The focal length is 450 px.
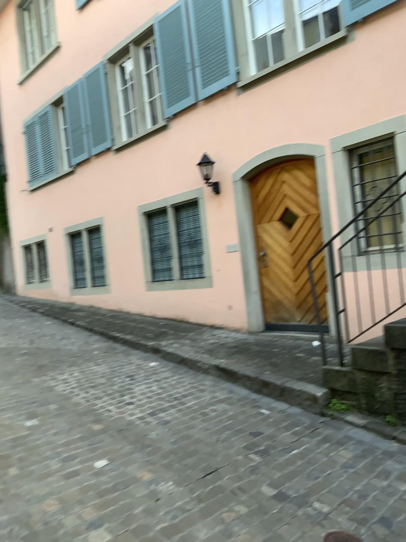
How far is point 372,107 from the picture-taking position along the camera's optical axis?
4414 millimetres

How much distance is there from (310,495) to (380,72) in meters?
3.78

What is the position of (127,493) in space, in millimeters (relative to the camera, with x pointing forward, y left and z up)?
(2543, 432, -1256)

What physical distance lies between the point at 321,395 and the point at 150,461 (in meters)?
1.53

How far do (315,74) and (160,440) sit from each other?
3994 millimetres

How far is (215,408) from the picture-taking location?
373cm

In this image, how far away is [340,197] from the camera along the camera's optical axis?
4750 mm

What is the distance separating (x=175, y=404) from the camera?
3.83m

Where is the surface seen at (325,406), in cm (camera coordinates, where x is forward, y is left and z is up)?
(361, -97, -109)

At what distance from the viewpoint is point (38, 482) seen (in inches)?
105

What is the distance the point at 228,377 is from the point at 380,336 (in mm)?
1522

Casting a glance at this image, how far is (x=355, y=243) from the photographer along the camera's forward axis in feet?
14.7

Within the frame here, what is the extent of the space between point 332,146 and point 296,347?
7.02 ft

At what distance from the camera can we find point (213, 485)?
8.63 feet

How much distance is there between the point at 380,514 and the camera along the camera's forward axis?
236cm

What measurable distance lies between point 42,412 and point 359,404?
98.9 inches

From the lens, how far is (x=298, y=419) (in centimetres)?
351

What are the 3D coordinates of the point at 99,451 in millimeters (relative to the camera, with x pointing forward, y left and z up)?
(3033, 699, -1215)
